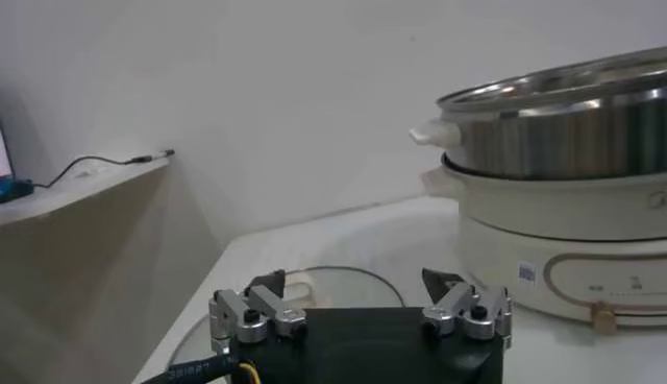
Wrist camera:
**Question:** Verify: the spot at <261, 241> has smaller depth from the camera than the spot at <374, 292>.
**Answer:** No.

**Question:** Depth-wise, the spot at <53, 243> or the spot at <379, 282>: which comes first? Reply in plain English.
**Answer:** The nearer to the camera, of the spot at <53, 243> and the spot at <379, 282>, is the spot at <379, 282>.

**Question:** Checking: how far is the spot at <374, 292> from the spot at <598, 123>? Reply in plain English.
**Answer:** As the crow flies, the spot at <374, 292> to the spot at <598, 123> is 303mm.

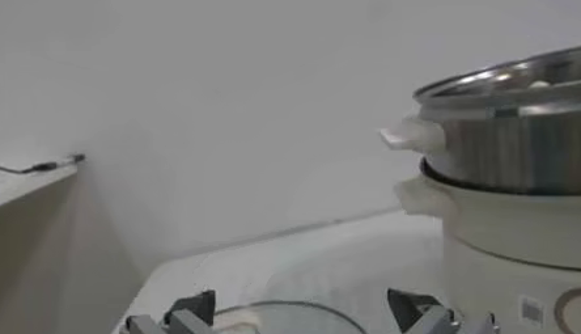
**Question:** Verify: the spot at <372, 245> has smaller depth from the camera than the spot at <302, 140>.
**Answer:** Yes.

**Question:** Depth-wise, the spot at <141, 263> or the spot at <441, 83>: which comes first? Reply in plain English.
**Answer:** The nearer to the camera, of the spot at <141, 263> and the spot at <441, 83>, is the spot at <441, 83>.

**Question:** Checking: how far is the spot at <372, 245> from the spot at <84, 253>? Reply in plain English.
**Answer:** As the crow flies, the spot at <372, 245> to the spot at <84, 253> is 525mm.

